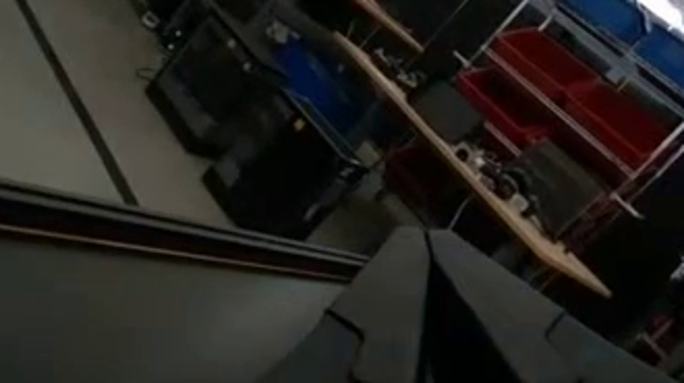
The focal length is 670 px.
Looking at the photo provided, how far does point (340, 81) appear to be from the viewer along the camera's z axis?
359.0cm

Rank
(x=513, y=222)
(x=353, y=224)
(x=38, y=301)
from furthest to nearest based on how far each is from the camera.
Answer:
(x=353, y=224) → (x=513, y=222) → (x=38, y=301)

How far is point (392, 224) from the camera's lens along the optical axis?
377.1 cm

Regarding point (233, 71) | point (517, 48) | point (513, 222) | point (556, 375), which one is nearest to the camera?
point (556, 375)

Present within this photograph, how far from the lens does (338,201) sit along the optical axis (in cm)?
278.5

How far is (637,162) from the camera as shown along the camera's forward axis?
3368 mm

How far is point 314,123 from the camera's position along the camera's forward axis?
2705 millimetres

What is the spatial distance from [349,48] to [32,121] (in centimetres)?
170.1

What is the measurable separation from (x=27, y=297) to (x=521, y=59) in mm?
3711

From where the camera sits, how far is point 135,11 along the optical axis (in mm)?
3973

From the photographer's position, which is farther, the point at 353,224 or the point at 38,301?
the point at 353,224

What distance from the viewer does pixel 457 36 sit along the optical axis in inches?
163.96

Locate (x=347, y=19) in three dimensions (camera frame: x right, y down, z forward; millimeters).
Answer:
(32, -982, 3771)

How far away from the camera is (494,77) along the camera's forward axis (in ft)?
12.794

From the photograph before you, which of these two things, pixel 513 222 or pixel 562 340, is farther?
pixel 513 222

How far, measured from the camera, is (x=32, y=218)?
42.7cm

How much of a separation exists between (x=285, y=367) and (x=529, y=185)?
3.228m

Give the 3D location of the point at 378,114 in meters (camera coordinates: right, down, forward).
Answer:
(0.193, -0.407, 3.525)

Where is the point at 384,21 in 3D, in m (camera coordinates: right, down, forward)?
(0.239, -0.951, 3.692)

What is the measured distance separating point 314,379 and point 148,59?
11.967 feet

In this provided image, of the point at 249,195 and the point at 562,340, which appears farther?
the point at 249,195

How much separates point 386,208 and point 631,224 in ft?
4.379

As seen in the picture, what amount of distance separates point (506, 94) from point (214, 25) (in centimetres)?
173.5
